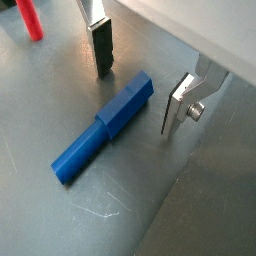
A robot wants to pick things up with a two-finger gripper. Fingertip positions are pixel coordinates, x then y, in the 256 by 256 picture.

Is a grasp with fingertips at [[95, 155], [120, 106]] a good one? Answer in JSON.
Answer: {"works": false, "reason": "too_narrow"}

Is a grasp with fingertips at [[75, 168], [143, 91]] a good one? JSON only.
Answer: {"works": false, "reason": "too_narrow"}

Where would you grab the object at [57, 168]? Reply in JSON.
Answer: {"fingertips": [[94, 109], [125, 152]]}

